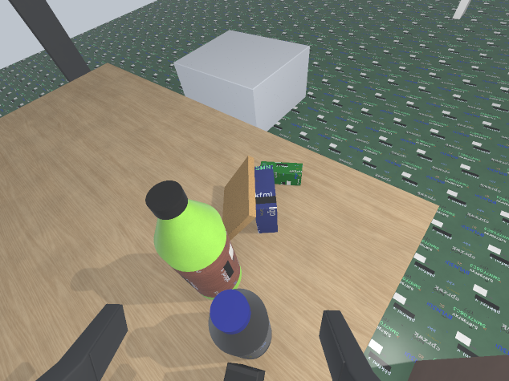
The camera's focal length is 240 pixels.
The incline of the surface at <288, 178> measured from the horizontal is 90°.
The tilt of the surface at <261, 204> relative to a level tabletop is 0°.
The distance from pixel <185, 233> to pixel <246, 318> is 8 cm.
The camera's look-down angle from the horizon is 52°.
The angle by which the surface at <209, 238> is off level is 61°.
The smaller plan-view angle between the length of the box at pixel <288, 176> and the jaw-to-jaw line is 10°.
